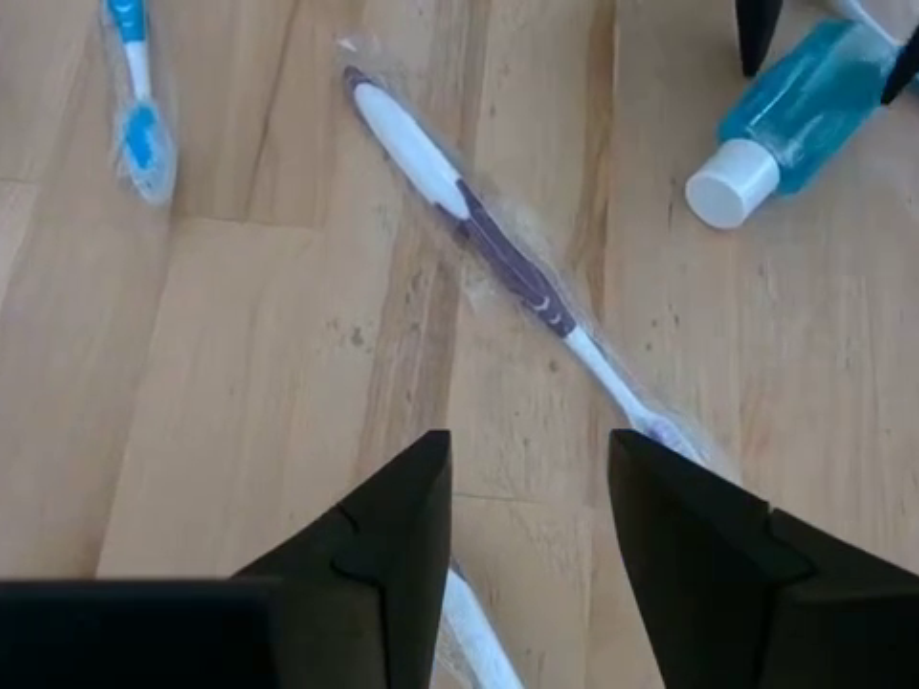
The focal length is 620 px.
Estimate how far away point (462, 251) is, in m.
0.204
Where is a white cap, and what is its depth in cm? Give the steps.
Location: (732, 182)
Edges: (709, 161), (756, 205)
Apparent span = √((756 − 709)² + (205 − 161)²) = 64 px
Physical span ≈ 2.1 cm
Distance from the camera = focal length × physical span / apparent span = 620 × 2.1 / 64 = 20.3 cm
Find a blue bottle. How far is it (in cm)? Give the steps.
Location: (808, 102)
Edges: (751, 88), (826, 159)
Apparent span = √((826 − 751)² + (159 − 88)²) = 103 px
Physical span ≈ 3.5 cm
Distance from the camera = focal length × physical span / apparent span = 620 × 3.5 / 103 = 21.1 cm
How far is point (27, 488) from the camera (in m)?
0.175
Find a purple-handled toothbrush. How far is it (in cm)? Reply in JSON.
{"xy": [418, 155], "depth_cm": 20.7}
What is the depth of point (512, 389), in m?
0.193
